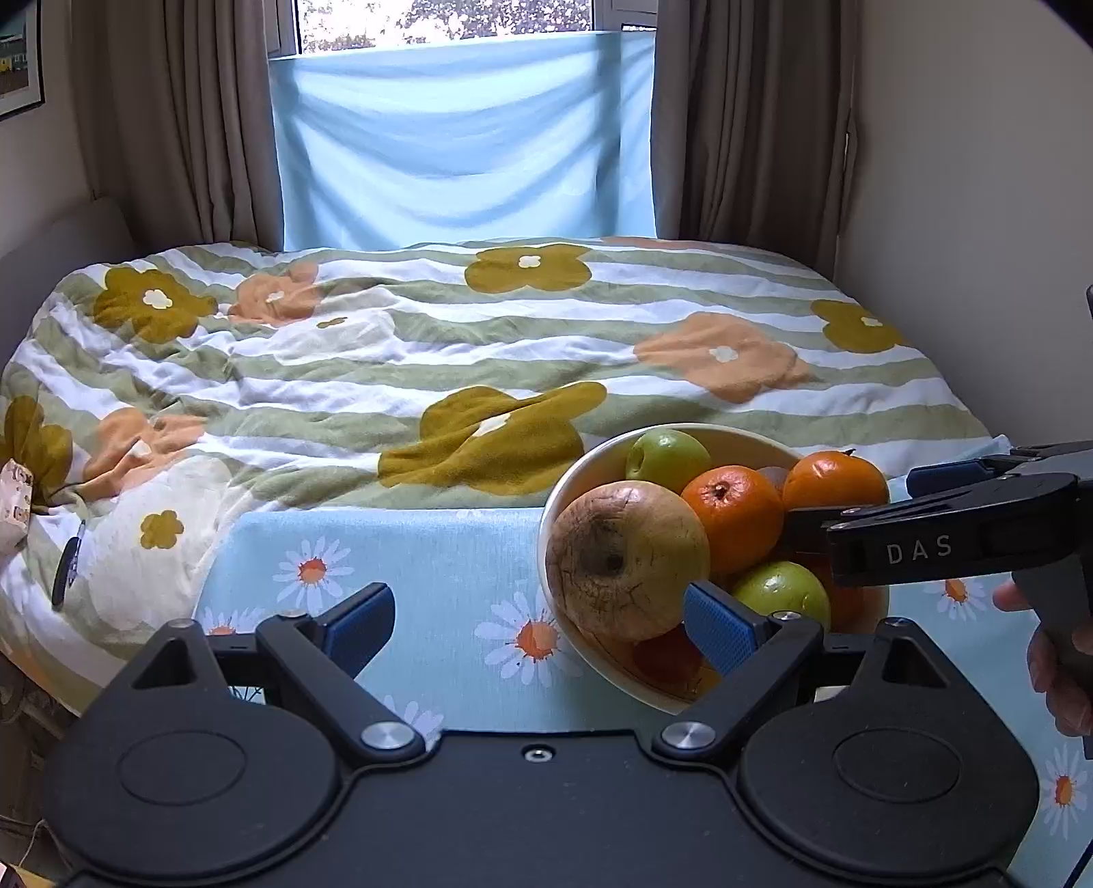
Query: In which direction, left or right, would the white bowl at 730,445 travel across the frame if it were taken away from the middle?
Result: right
Query: Hit the white bowl at 730,445 sideways toward the farthest side edge of the frame. Which way is that, right or left?
Result: left
Query: For someone looking through this camera's viewfinder, is the green fruit at 772,587 on their left or right?
Result: right
